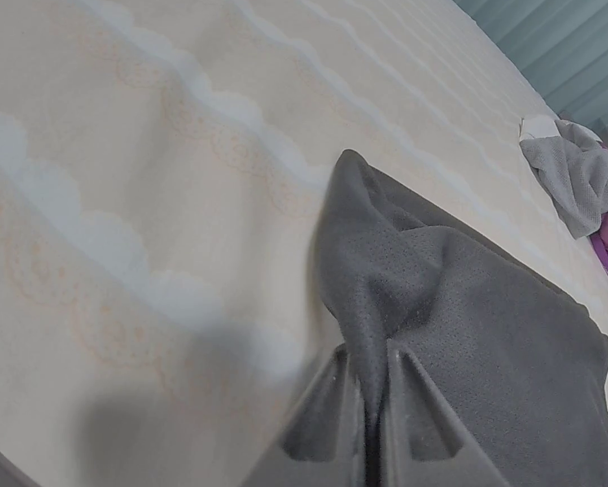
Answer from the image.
What's the 3D distance the spot at pixel 466,127 to the spot at pixel 530,34 (centimetres)? Approx. 138.7 centimetres.
Which is at a greater distance from the camera, the spot at pixel 239,133 or the spot at pixel 257,437? The spot at pixel 239,133.
Judge whether the spot at pixel 143,339 lies more than 10 centimetres away from the camera. Return a boolean. False
